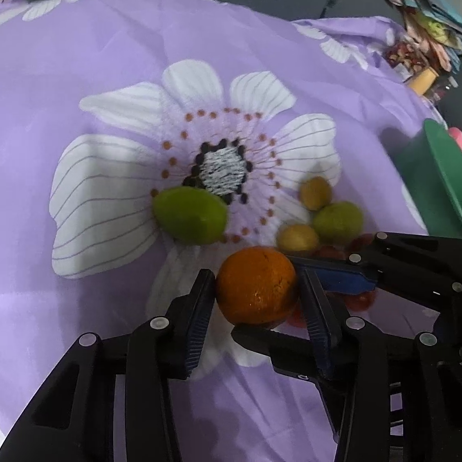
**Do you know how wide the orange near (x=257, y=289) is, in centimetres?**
3.7 cm

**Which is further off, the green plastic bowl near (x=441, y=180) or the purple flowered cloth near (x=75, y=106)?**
the green plastic bowl

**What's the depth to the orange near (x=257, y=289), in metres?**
0.104 m

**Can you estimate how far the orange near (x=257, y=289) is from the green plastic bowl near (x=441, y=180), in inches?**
8.5 in

